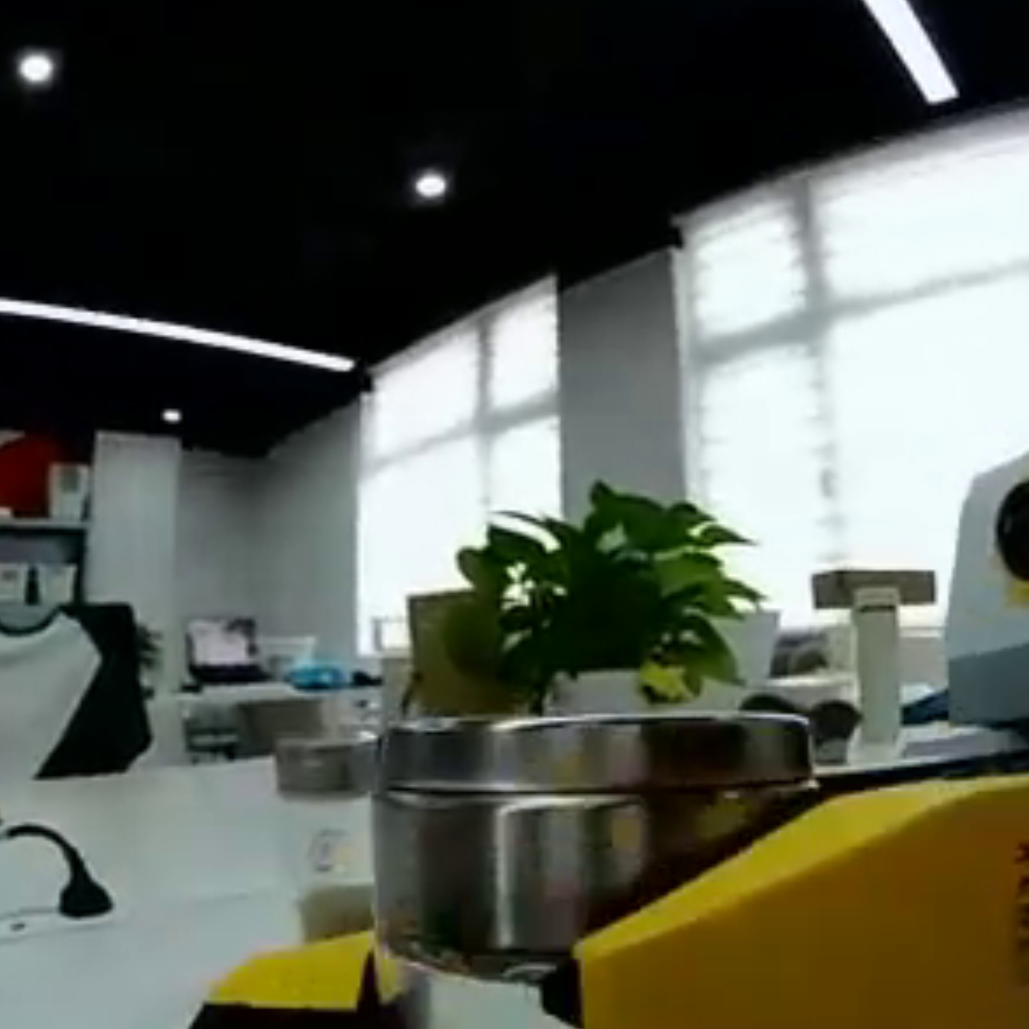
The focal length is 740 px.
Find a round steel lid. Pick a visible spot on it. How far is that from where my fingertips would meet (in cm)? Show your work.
Where the fingertips would meet: pixel (593, 899), depth: about 12.4 cm
Round steel lid: pixel (680, 747), depth: about 7.2 cm
Ahead = object depth - fingertip depth = 7.2 - 12.4 = -5.2 cm
Right of the fingertips: about 1.0 cm
Down from the fingertips: about -3.7 cm
Straight-line distance = sqrt(ahead^2 + right^2 + down^2) = sqrt((-5.2)^2 + 1.0^2 + (-3.7)^2) = 6.5 cm
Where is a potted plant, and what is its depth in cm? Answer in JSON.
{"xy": [603, 607], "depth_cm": 89.2}
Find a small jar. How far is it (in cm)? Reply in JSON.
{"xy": [323, 778], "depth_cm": 29.9}
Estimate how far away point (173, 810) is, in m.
0.668
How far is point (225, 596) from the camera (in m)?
4.806
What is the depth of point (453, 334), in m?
3.761
